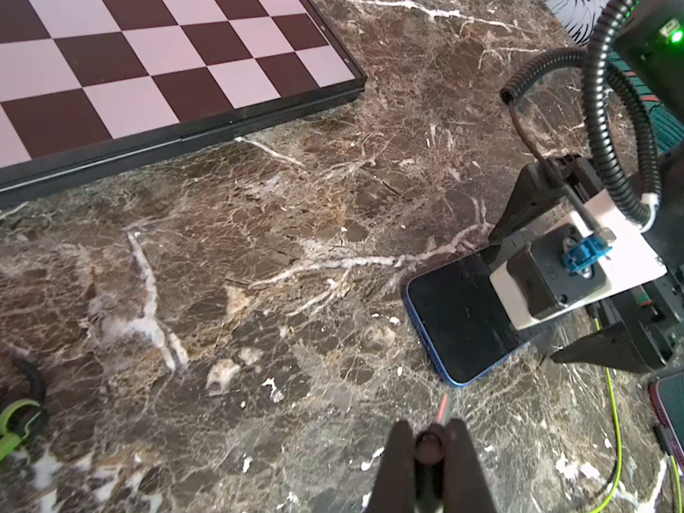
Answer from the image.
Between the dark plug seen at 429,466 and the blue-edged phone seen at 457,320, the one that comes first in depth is the dark plug.
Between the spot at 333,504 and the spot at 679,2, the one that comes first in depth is the spot at 679,2.
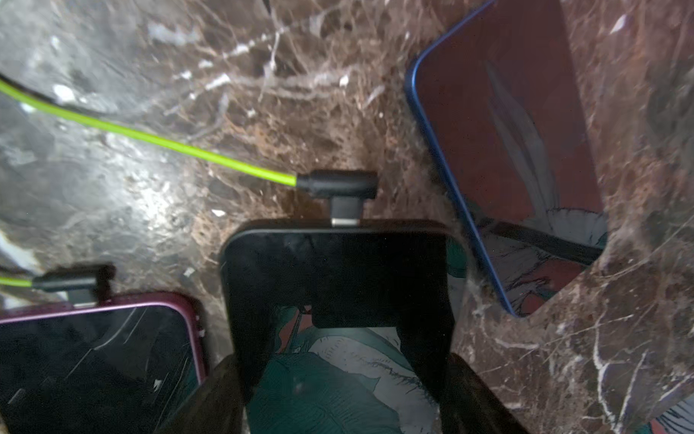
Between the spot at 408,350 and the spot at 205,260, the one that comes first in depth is the spot at 408,350.
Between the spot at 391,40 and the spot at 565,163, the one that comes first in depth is the spot at 391,40.
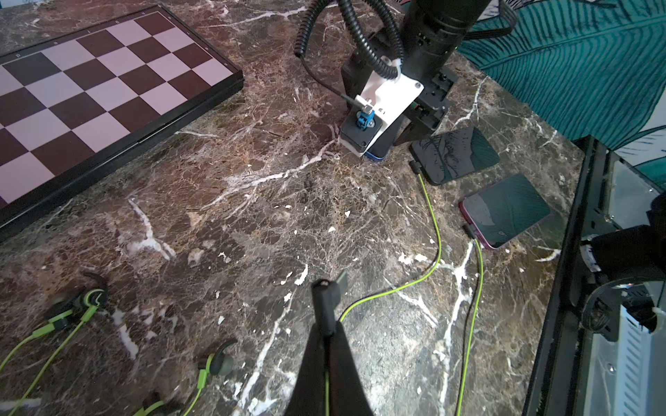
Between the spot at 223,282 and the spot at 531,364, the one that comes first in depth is the spot at 223,282.
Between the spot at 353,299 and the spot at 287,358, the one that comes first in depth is the spot at 287,358.
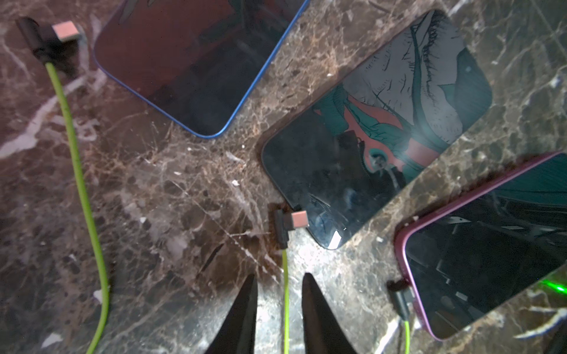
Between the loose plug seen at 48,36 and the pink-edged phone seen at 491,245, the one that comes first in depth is the loose plug.
